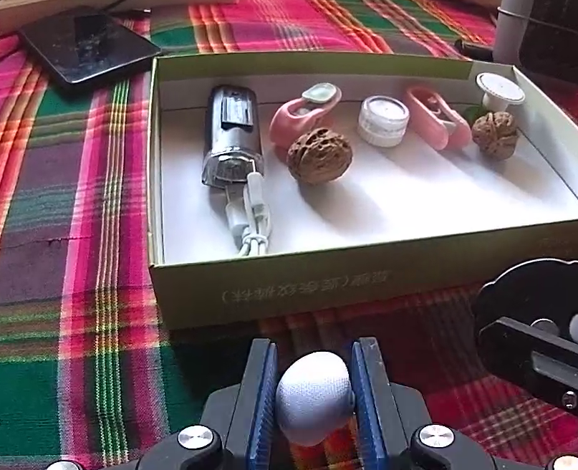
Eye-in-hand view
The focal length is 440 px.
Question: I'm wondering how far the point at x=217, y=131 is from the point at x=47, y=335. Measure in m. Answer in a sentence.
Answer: Measured in 3D, the distance from the point at x=47, y=335 to the point at x=217, y=131 is 0.115 m.

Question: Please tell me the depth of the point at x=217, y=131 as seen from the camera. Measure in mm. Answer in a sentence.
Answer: The range from the camera to the point at x=217, y=131 is 198 mm.

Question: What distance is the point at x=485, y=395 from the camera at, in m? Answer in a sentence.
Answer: The z-distance from the camera to the point at x=485, y=395 is 0.145 m.

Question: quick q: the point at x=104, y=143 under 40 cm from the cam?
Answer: Yep

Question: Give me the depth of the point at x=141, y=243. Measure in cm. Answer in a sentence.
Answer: The range from the camera to the point at x=141, y=243 is 17.8 cm.

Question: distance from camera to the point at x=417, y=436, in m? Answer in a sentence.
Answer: The estimated depth of the point at x=417, y=436 from the camera is 0.076 m.

